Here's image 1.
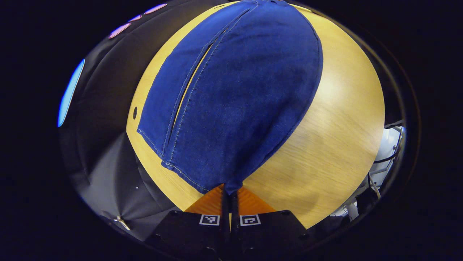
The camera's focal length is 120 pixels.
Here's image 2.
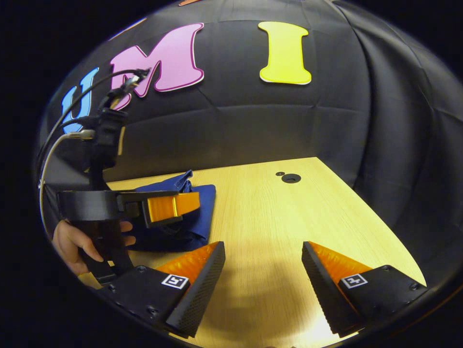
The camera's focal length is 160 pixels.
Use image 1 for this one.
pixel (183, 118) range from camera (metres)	0.17
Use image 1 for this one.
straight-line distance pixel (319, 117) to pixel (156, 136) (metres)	0.28
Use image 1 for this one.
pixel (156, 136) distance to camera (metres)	0.22
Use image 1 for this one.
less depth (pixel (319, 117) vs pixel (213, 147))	pixel (319, 117)
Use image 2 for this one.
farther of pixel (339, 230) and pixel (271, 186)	pixel (271, 186)
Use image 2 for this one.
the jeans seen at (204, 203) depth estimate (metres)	0.34
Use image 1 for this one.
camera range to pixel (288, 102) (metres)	0.11
